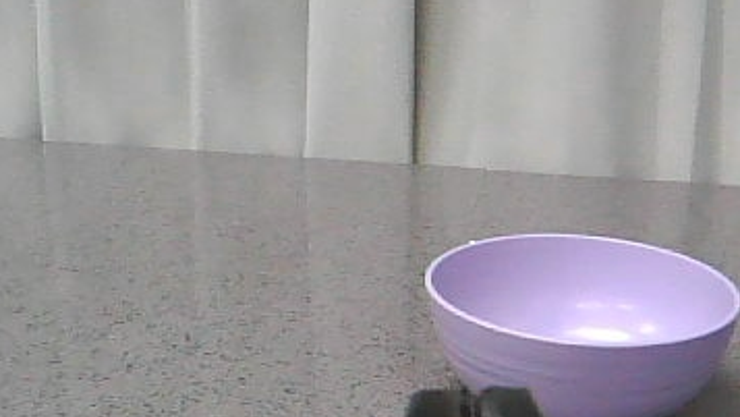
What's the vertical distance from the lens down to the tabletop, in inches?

8.1

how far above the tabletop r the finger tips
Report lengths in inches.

5.7

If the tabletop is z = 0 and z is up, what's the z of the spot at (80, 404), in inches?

0.0

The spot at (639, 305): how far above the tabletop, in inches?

1.3

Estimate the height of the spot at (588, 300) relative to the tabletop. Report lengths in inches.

1.2

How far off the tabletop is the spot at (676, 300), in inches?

1.6

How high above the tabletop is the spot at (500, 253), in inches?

2.1

